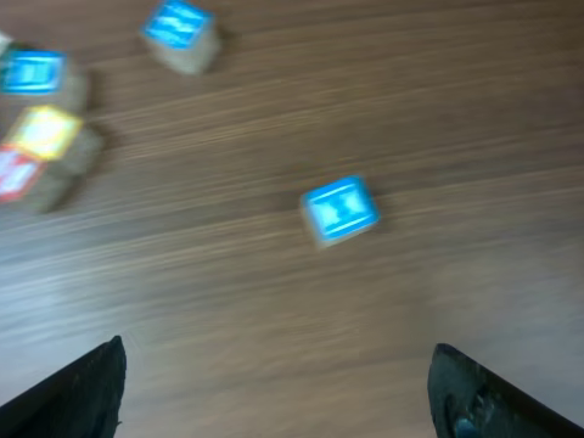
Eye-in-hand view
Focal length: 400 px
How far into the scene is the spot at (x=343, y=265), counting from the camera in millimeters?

The spot at (x=343, y=265) sits about 247 mm away.

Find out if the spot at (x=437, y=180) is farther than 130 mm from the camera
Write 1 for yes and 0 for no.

1

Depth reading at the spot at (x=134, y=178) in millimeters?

Looks like 260 mm.

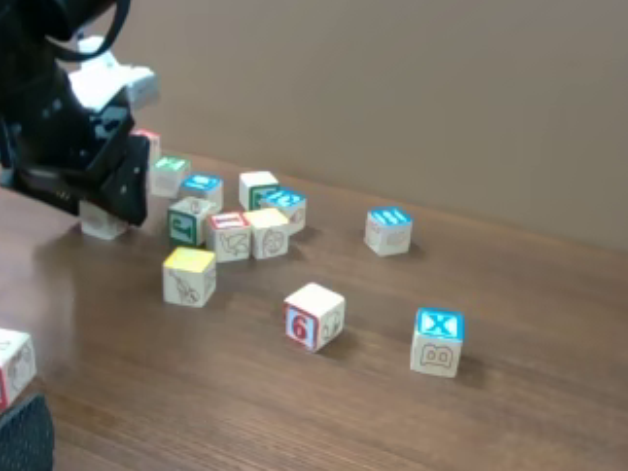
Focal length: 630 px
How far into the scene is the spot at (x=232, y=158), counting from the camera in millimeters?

The spot at (x=232, y=158) sits about 715 mm away.

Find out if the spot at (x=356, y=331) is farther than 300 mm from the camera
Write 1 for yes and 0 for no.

1

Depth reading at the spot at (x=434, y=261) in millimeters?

Looks like 539 mm.

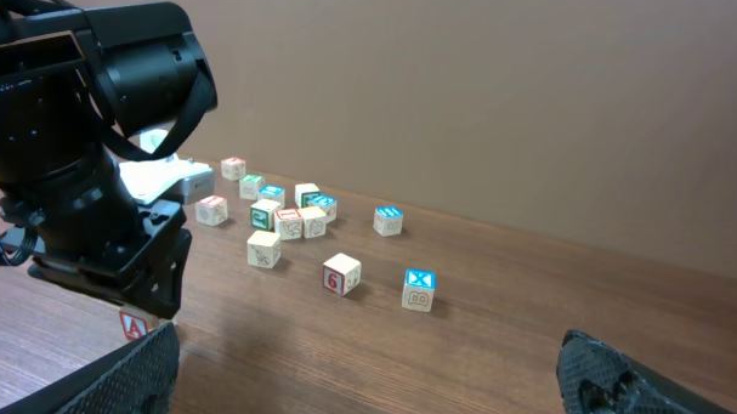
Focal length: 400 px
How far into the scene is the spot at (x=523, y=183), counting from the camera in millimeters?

The spot at (x=523, y=183) sits about 581 mm away.

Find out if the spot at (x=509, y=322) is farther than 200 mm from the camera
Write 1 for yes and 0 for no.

1

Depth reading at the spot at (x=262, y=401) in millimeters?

Looks like 294 mm.

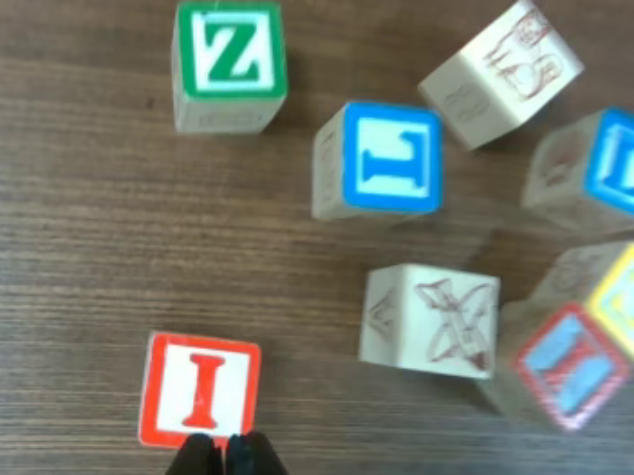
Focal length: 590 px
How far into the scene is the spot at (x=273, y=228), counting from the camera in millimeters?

The spot at (x=273, y=228) sits about 198 mm away.

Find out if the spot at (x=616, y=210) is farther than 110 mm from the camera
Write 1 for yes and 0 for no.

1

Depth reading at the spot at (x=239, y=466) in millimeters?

Looks like 77 mm.

